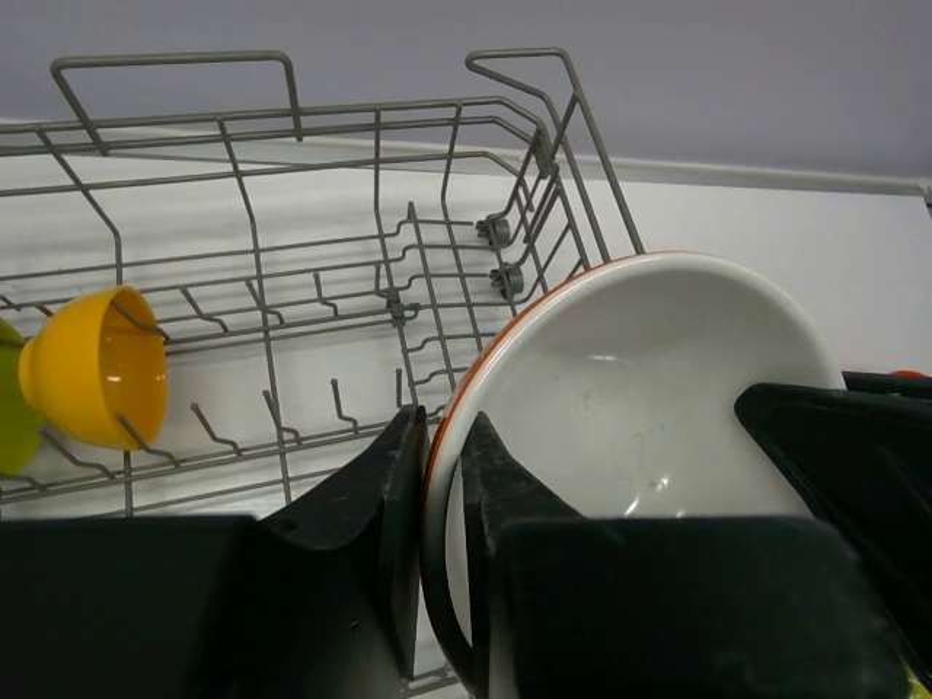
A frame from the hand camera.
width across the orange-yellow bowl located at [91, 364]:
10 cm
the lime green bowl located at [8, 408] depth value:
39 cm
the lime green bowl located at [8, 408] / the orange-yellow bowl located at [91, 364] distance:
11 cm
